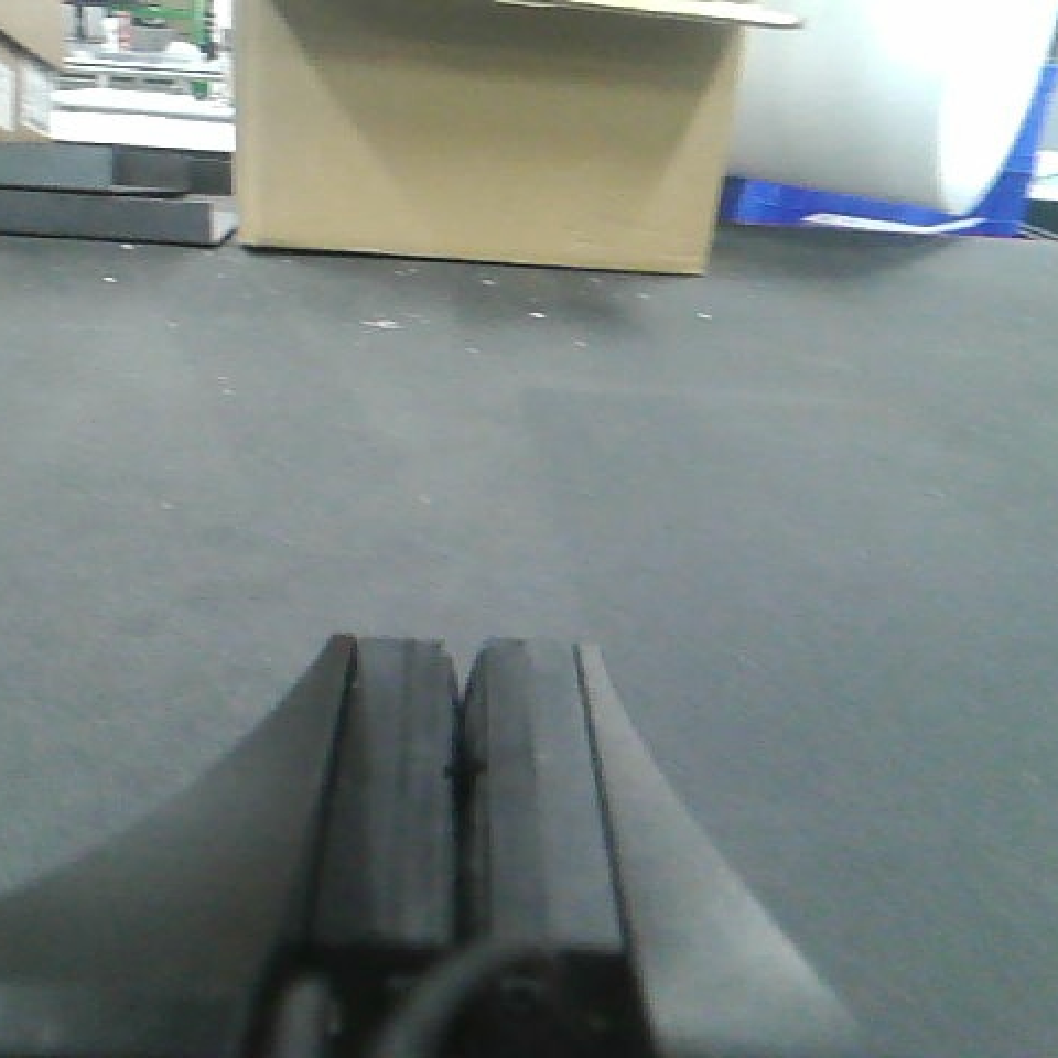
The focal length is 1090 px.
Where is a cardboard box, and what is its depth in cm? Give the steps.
Position in the image: (472, 131)
Edges: (239, 136), (728, 136)
Span in the image = 728 − 239 = 489 px
True span ≈ 43.9 cm
Distance from the camera = focal length × true span ÷ span in the image = 1090 × 43.9 ÷ 489 = 97.9 cm
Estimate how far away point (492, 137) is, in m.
0.967
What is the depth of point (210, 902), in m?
0.069
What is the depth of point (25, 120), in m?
1.083
